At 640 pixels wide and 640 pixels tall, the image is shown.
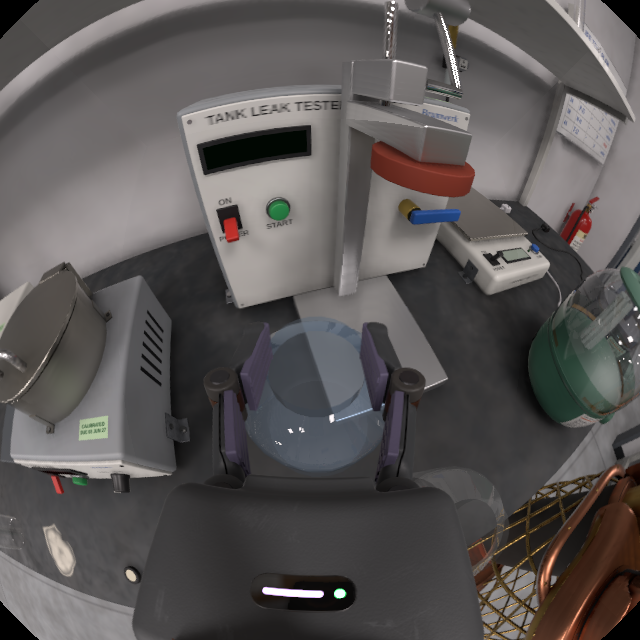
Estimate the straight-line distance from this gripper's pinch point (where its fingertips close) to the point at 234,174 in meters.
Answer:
0.201

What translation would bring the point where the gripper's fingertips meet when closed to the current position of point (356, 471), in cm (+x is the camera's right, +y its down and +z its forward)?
(4.4, 15.6, 12.2)

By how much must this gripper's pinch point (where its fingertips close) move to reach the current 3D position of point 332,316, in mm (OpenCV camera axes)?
(20, -23, 228)

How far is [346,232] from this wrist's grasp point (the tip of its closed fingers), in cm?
20.1

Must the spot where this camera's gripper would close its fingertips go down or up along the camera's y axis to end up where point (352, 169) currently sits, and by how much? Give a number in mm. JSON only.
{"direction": "up", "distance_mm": 170}

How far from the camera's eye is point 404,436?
75 millimetres

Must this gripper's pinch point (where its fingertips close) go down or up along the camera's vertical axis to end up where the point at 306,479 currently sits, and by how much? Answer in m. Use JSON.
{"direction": "down", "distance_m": 0.021}

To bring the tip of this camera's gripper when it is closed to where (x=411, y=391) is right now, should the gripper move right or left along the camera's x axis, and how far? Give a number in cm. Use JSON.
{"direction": "right", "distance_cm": 3.8}

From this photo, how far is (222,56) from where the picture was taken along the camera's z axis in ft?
0.835

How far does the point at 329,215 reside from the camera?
0.294m

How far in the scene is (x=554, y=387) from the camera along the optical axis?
23.5cm

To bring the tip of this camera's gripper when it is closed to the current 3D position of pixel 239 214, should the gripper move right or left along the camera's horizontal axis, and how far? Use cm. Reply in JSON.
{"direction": "left", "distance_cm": 8.5}

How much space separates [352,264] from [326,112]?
0.646 feet

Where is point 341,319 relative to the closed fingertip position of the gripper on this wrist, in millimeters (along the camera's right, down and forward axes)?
(33, -19, 225)

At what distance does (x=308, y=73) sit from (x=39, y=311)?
0.565m

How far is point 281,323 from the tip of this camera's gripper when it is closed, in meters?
0.252

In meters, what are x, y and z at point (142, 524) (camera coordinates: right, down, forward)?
(-0.225, 0.260, 0.195)

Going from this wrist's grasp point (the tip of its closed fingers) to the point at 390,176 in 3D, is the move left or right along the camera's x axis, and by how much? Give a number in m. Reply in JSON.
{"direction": "right", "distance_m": 0.044}

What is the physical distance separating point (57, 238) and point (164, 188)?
0.327 meters

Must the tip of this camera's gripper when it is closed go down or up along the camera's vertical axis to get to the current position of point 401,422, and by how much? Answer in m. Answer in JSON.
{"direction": "down", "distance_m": 0.017}
